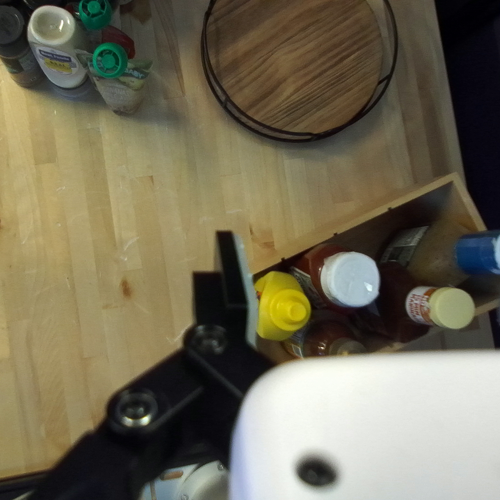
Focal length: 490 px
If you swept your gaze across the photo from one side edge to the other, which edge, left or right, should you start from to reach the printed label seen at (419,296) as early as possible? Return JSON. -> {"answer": "right"}
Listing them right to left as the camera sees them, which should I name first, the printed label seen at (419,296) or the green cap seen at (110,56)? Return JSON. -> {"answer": "the printed label"}
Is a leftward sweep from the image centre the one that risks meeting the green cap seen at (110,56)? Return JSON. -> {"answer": "yes"}
